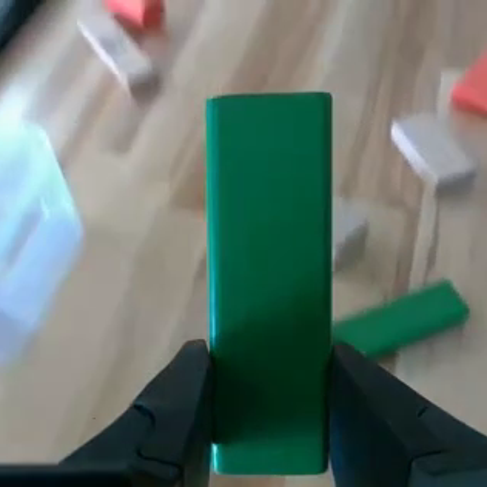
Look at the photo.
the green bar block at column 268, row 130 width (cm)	2.4
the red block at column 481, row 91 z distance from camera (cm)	36.1
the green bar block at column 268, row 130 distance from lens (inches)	3.7
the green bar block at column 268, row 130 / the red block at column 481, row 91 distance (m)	0.340
